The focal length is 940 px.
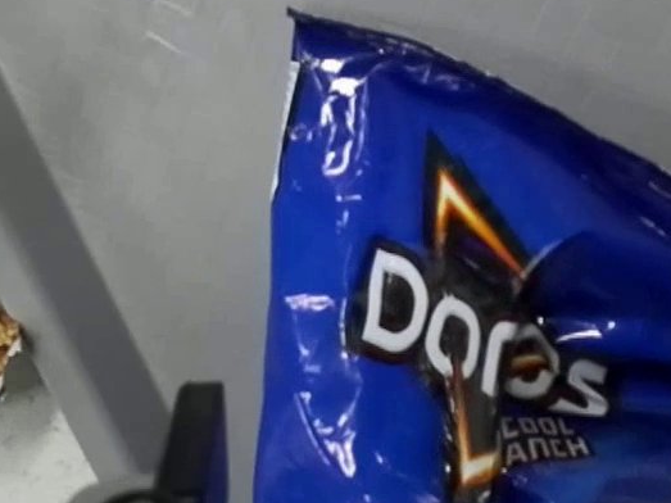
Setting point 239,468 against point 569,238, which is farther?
point 239,468

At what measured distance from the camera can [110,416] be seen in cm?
23.8

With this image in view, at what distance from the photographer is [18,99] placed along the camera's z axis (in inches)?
9.00

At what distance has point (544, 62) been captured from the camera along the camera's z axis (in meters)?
0.21

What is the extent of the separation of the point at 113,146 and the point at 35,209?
0.082ft

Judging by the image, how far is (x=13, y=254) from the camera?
225 millimetres

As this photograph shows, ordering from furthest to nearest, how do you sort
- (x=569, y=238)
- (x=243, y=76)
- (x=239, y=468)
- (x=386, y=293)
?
(x=239, y=468) → (x=243, y=76) → (x=386, y=293) → (x=569, y=238)

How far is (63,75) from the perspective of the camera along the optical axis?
0.739ft

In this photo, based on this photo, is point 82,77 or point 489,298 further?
point 82,77

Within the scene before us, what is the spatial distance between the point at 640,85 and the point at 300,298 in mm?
87

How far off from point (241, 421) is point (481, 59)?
112 mm

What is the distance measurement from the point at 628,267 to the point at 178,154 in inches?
4.32

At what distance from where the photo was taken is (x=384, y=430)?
19.1 centimetres

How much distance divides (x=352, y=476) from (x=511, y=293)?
0.05 metres

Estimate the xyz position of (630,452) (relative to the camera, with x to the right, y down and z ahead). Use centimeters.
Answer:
(5.8, 4.0, 18.5)

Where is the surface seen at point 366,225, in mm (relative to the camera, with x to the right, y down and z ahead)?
(6, -5, 196)

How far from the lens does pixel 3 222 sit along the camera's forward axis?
0.733ft

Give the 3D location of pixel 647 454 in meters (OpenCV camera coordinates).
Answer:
(0.061, 0.040, 0.185)

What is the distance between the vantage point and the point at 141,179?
0.757 feet

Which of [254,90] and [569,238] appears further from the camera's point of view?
[254,90]

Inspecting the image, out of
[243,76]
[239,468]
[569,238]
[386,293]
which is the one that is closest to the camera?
[569,238]

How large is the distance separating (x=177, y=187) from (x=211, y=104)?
0.074 ft

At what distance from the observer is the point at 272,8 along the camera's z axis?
214mm
